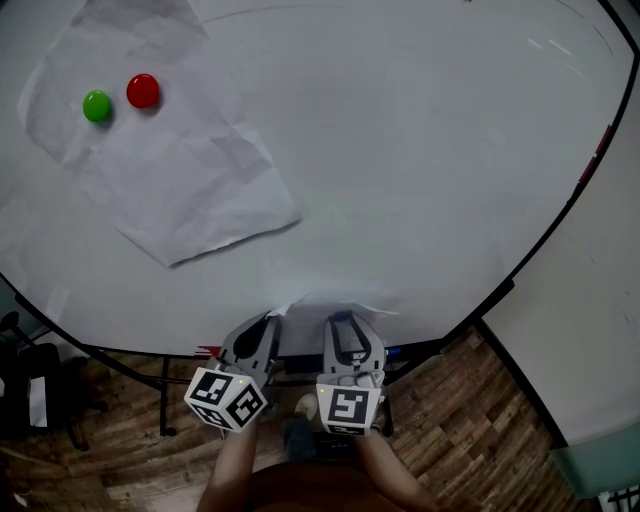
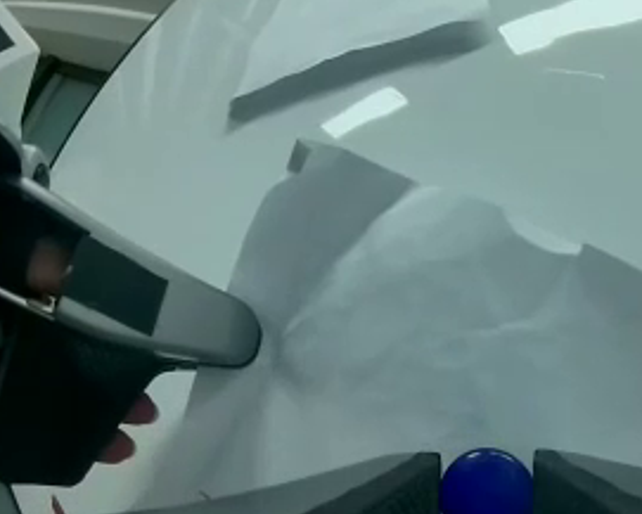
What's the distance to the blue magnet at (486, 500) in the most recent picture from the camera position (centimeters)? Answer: 8.4
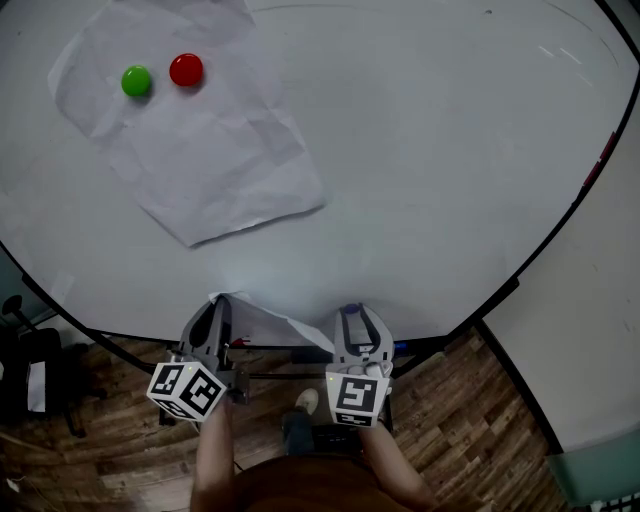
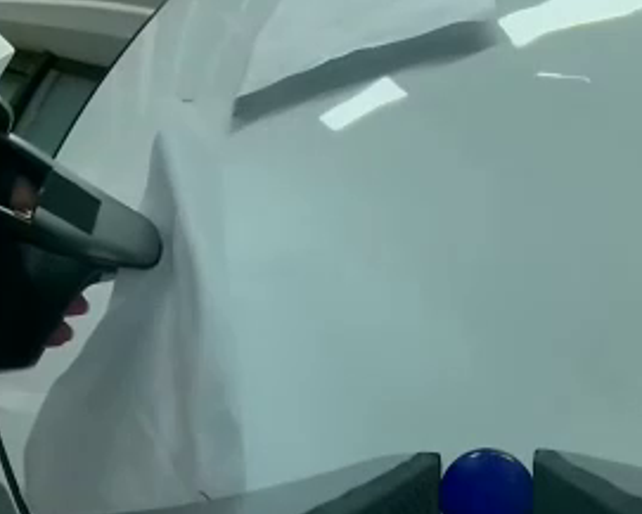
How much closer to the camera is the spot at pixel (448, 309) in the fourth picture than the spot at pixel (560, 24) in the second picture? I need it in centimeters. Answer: 2.4
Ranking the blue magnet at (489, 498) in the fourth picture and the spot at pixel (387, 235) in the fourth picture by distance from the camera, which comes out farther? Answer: spot at pixel (387, 235) in the fourth picture
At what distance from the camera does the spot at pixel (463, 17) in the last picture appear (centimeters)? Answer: 18.6
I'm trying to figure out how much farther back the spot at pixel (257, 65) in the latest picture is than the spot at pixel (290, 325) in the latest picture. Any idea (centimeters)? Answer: 10.9
